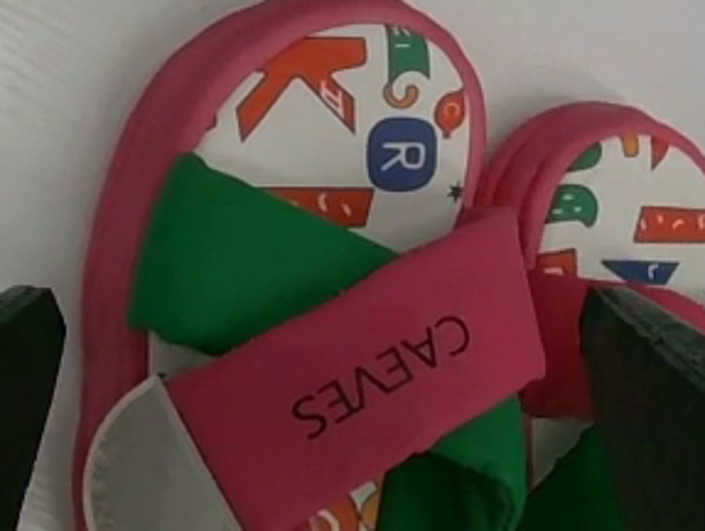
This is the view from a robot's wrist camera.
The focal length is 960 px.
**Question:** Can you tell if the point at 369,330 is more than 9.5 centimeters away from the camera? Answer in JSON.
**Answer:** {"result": true}

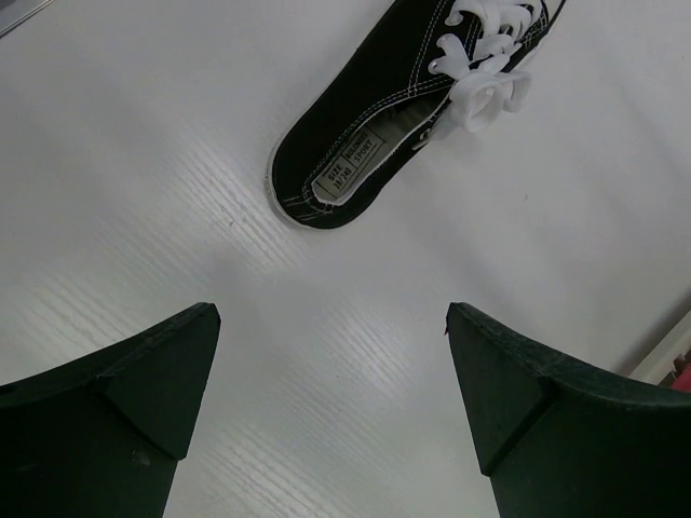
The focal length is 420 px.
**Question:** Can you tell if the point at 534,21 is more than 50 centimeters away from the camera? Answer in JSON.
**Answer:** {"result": false}

